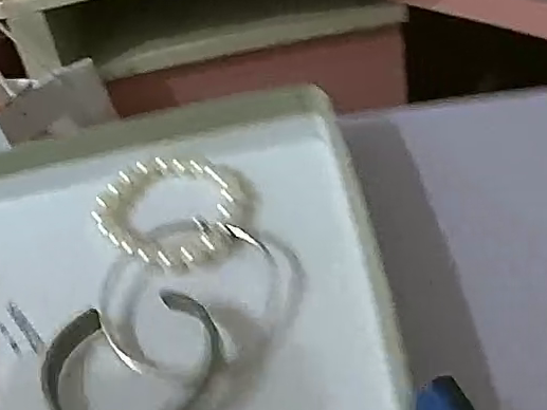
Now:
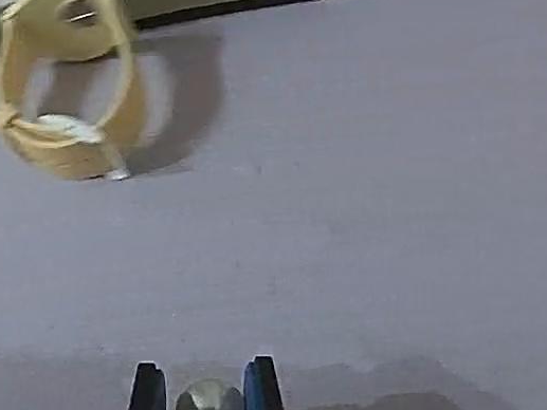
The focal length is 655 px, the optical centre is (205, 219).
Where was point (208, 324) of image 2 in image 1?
out of view
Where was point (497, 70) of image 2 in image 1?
out of view
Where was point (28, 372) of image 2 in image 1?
out of view
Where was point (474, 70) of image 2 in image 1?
out of view
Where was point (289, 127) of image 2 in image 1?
out of view
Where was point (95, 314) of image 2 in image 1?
out of view
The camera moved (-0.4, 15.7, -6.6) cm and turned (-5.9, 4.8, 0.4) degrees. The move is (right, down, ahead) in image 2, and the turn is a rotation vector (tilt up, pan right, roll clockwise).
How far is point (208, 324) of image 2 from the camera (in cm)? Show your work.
Same point in image 1: out of view, so can't triangulate
Estimated depth ≈ 16.7 cm
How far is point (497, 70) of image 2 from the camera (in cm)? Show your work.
Same point in image 1: out of view, so can't triangulate
Estimated depth ≈ 21.1 cm
